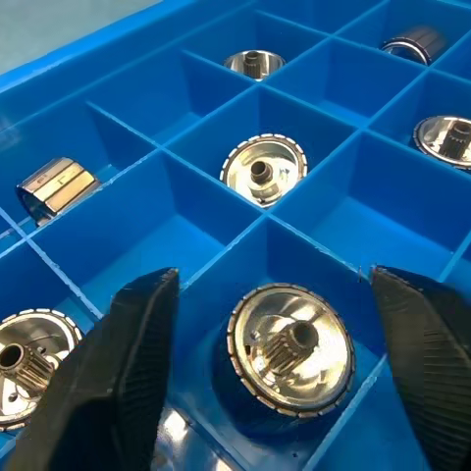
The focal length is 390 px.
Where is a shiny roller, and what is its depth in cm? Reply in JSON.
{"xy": [290, 348], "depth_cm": 10.1}
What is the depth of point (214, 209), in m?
0.145
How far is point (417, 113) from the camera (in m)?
0.179
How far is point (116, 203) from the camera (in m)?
0.139
